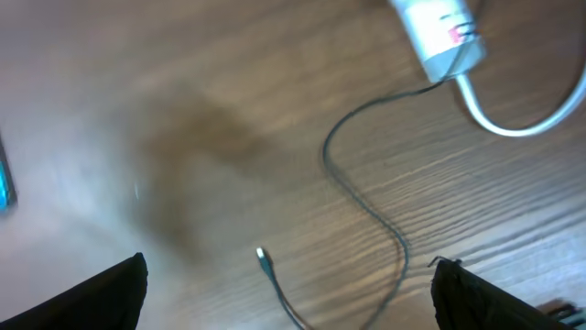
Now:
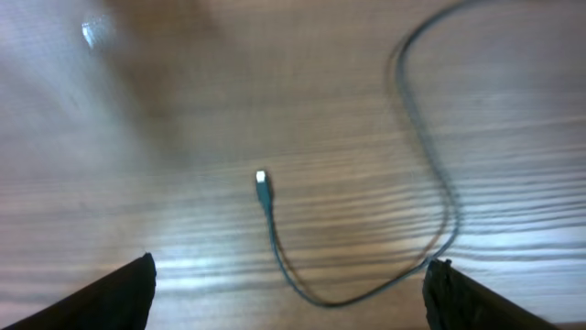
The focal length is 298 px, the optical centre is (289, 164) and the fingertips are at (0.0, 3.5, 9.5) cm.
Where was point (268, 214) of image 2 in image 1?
[272, 279]
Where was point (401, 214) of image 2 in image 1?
[366, 253]
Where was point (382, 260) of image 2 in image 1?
[365, 294]
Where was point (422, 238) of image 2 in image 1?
[388, 267]
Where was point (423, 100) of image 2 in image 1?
[349, 173]
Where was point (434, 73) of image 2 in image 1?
[349, 157]
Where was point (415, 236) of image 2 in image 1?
[382, 267]
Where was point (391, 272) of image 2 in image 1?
[376, 302]
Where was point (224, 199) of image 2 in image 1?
[239, 275]
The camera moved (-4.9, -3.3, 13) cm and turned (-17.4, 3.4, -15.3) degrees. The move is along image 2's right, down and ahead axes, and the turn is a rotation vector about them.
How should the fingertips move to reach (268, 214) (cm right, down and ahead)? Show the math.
Match in image 1: (272, 279)
Lens distortion: small
Without the rotation = (272, 279) rotated by (17.4, -3.4, 15.3) degrees = (239, 175)
Disparity in y = 175 − 214 = -39 px
Pixels from centre = 175 − 164 = 11 px
Depth = (focal length × move down − pixels from centre × move ahead) ÷ disparity = (298 × (-3.3) − 11 × 13) ÷ (-39) = (-983.4 − 143) ÷ (-39) = -1126.4 ÷ (-39) = 28.9 cm
Right of the camera = (x − centre x) × depth ÷ focal length = (268 − 289) × 28.9 ÷ 298 = -2.0 cm
Down from the camera = (y − centre y) × depth ÷ focal length = (214 − 164) × 28.9 ÷ 298 = 4.8 cm
From the fingertips = (right, down, depth) − fingertips = (-2.0, 4.8, 28.9) − (0.0, 3.5, 9.5) = (-2.0, 1.3, 19.4) cm
Between the fingers? no
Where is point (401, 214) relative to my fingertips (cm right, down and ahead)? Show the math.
Match in image 1: (366, 253)
Lens distortion: small
Without the rotation = (366, 253) rotated by (17.4, -3.4, 15.3) degrees = (331, 174)
Disparity in x = 331 − 401 = -70 px
Pixels from centre = 331 − 289 = 42 px
Depth = (focal length × move right − pixels from centre × move ahead) ÷ disparity = (298 × (-4.9) − 42 × 13) ÷ (-70) = (-1460.2 − 546) ÷ (-70) = -2006.2 ÷ (-70) = 28.7 cm
Right of the camera = (x − centre x) × depth ÷ focal length = (401 − 289) × 28.7 ÷ 298 = 10.8 cm
Down from the camera = (y − centre y) × depth ÷ focal length = (214 − 164) × 28.7 ÷ 298 = 4.8 cm
From the fingertips = (right, down, depth) − fingertips = (10.8, 4.8, 28.7) − (0.0, 3.5, 9.5) = (10.8, 1.3, 19.2) cm
Between the fingers? no
